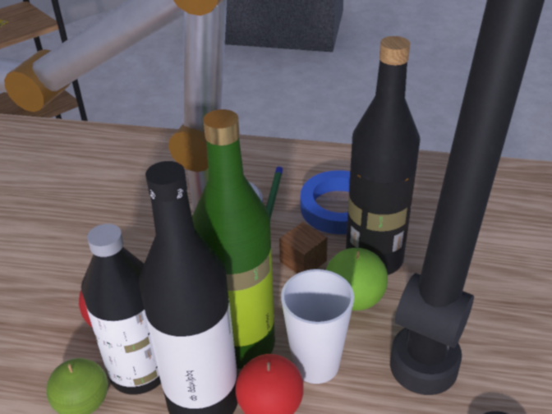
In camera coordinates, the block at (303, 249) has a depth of 32.4 inches.
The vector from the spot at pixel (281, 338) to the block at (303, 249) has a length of 4.5 inches.
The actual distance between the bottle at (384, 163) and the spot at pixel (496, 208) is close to 11.3 inches.
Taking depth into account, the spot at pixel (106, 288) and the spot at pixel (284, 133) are 74.4 inches apart.
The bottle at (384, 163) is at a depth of 28.6 inches.
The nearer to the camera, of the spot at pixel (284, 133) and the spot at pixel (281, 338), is the spot at pixel (281, 338).
